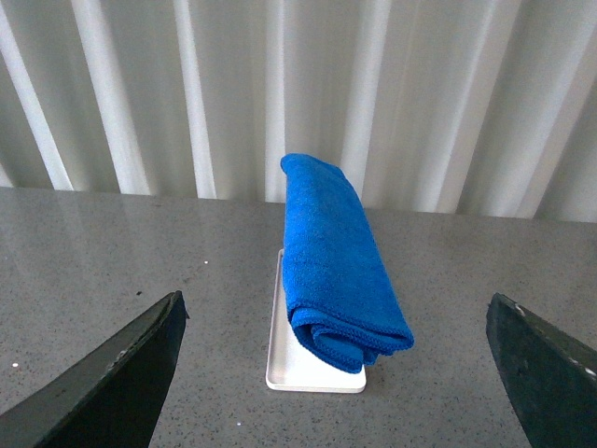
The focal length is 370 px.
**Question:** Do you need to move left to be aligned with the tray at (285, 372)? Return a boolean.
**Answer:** True

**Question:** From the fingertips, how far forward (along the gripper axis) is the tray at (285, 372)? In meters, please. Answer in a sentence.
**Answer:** Projected onto the approach axis, the distance from the fingertips to the tray at (285, 372) comes to 0.195 m.

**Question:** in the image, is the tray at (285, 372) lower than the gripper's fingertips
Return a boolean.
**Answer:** True.

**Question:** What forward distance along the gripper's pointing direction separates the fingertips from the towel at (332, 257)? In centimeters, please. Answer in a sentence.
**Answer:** The remaining forward travel before the fingers are even with the towel at (332, 257) is 21.6 cm.

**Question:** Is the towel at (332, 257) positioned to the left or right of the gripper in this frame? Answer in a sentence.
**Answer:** To grasp the towel at (332, 257), the jaws have to slide right.

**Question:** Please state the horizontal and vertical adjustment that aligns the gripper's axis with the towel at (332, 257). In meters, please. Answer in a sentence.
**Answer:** The alignment correction needed for the towel at (332, 257) in the gripper's frame is 0.024 m to the right and 0.130 m down.

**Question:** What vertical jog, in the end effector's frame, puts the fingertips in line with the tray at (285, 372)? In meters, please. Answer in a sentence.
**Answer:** In the tool frame, the vertical correction needed to align with the tray at (285, 372) is 0.268 m down.

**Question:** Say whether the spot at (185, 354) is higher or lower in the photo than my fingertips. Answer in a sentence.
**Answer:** The spot at (185, 354) is lower in the photo.

